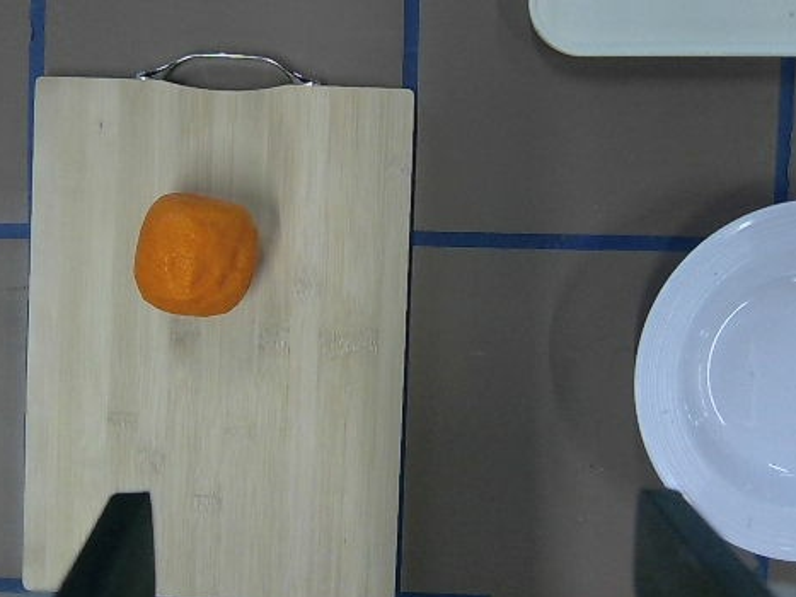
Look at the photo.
The gripper-frame move from the fingertips to the orange is 8.3 cm left, 1.7 cm up and 28.5 cm forward.
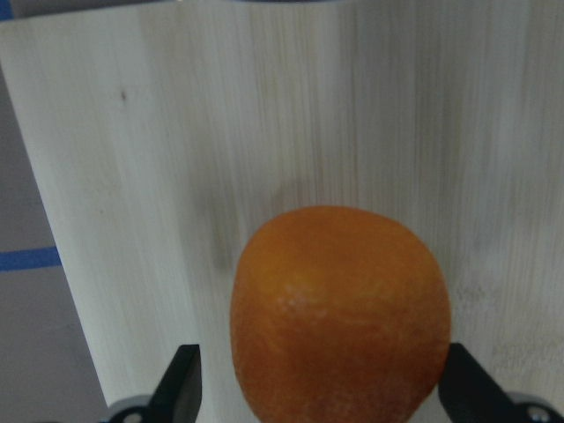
The gripper-frame move from the fingertips to the orange is 0.4 cm right, 3.6 cm up and 4.4 cm back.
